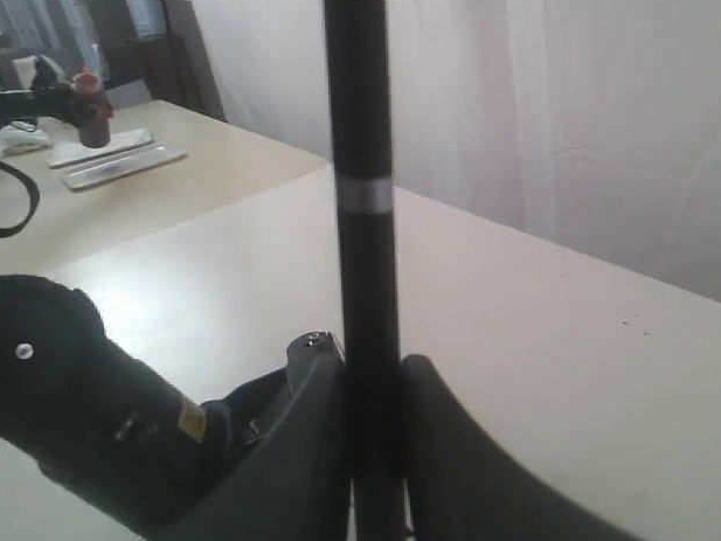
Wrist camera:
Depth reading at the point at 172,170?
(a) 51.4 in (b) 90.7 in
a

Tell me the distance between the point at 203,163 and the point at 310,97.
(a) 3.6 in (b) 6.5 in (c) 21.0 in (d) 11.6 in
d

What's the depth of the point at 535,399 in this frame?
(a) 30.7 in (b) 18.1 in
b

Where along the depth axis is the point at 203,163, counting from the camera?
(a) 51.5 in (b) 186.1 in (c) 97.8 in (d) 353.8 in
a

